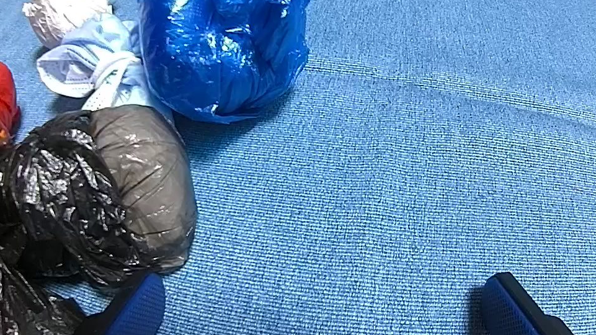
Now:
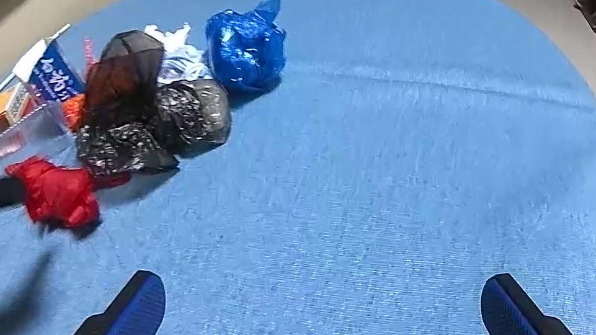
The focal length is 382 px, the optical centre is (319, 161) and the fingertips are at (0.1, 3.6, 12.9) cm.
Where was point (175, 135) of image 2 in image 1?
[73, 267]
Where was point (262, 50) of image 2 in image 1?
[265, 36]
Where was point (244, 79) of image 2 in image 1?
[221, 104]
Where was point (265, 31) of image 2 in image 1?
out of view
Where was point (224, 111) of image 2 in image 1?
[177, 197]
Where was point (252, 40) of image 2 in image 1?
[242, 8]
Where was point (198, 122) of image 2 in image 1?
[117, 236]
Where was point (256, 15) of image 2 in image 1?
out of view
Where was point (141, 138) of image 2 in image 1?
out of view
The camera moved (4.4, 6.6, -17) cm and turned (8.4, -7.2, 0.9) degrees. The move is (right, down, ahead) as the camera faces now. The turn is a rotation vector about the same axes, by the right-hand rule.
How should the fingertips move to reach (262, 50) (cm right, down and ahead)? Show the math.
Same point in image 1: (265, 36)
Lens distortion: small
Without the rotation = (265, 36) rotated by (-8.4, 7.2, -0.9) degrees = (313, 97)
Disparity in x = 313 - 262 = 51 px
Pixels from centre = 313 - 319 = -6 px
Depth = (focal length * move right - pixels from centre * move ahead) / disparity = (382 * 4.4 - (-6) * (-17)) / 51 = (1680.8 - 102) / 51 = 1578.8 / 51 = 31.0 cm
Right of the camera ~ -4.8 cm
Down from the camera ~ -9.3 cm
From the fingertips = (right, down, depth) - fingertips = (-4.8, -9.3, 31.0) - (0.1, 3.6, 12.9) = (-4.9, -12.9, 18.1) cm
Between the fingers? no
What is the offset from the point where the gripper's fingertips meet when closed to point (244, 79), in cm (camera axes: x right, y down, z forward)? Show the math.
Same point in image 1: (221, 104)
Lens distortion: small
Without the rotation = (221, 104) rotated by (-8.4, 7.2, -0.9) degrees = (271, 162)
Disparity in y = 162 - 79 = 83 px
Pixels from centre = 162 - 161 = 1 px
Depth = (focal length * move down - pixels from centre * move ahead) / disparity = (382 * 6.6 - 1 * (-17)) / 83 = (2521.2 - (-17)) / 83 = 2538.2 / 83 = 30.6 cm
Right of the camera ~ -6.2 cm
Down from the camera ~ -6.8 cm
From the fingertips = (right, down, depth) - fingertips = (-6.2, -6.8, 30.6) - (0.1, 3.6, 12.9) = (-6.3, -10.4, 17.7) cm
Between the fingers? no
